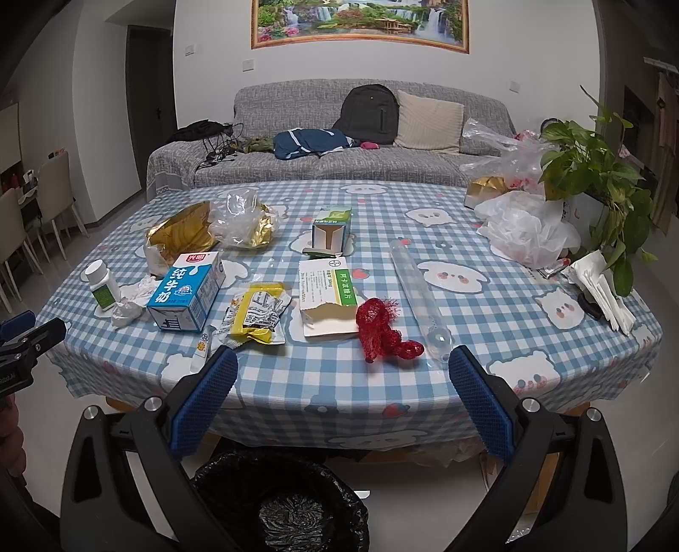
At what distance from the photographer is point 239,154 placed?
1.270 m

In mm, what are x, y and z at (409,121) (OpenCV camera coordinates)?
(378, -931, 1340)

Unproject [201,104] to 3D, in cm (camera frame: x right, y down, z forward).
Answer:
(-113.4, -134.8, 148.5)

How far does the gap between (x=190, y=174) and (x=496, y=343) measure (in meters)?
1.363

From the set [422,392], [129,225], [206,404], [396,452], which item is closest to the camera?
[206,404]

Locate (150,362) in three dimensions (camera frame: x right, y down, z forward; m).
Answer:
(-0.222, 0.097, 0.223)

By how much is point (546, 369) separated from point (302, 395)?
267mm

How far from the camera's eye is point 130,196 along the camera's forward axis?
2.161 metres

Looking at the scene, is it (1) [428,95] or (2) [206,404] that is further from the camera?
(1) [428,95]

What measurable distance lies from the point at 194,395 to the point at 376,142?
1.536 meters

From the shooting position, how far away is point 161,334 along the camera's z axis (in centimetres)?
25.6

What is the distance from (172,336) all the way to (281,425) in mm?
163

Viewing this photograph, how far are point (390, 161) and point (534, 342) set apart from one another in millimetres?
1024

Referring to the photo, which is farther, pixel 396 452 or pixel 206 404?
pixel 396 452

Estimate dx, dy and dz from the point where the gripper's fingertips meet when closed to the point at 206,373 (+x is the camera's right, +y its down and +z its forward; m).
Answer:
(-0.053, 0.000, -0.047)

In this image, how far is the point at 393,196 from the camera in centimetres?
59.0

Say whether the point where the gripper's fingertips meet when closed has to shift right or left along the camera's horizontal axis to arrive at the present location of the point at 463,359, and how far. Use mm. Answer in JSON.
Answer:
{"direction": "right", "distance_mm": 47}

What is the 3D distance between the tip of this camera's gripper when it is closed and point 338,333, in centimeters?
14.5

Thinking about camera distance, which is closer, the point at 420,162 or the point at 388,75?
the point at 420,162

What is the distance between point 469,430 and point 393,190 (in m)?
0.553

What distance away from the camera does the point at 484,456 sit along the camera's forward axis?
1.609ft

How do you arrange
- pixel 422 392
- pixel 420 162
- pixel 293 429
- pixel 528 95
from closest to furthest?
pixel 422 392 < pixel 293 429 < pixel 420 162 < pixel 528 95

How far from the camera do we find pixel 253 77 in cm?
140.3

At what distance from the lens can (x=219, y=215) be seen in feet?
1.447

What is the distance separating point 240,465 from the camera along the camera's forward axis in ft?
1.024

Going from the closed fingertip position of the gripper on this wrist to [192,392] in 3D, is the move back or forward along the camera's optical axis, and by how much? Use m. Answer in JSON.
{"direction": "back", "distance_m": 0.058}

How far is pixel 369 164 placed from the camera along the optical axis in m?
1.049
